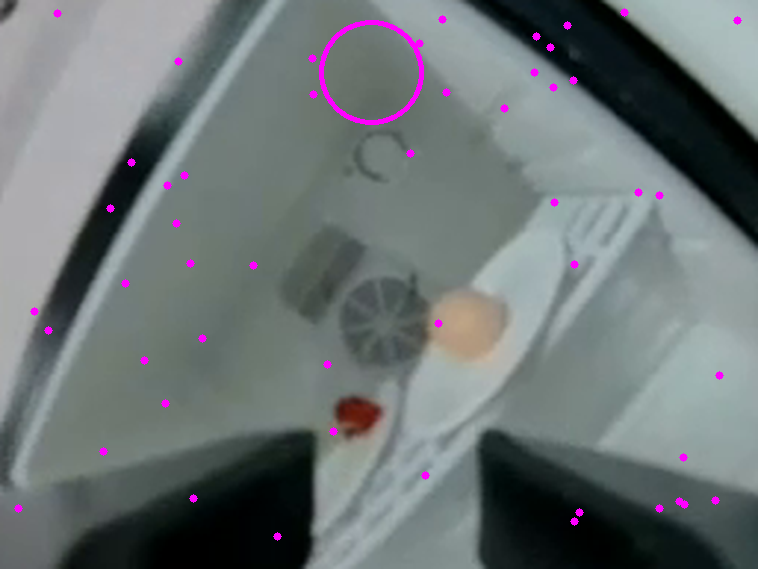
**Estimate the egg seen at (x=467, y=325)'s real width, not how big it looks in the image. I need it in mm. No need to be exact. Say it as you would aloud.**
Forty-one millimetres

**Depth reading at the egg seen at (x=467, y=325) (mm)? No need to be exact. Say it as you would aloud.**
Two hundred thirty-nine millimetres

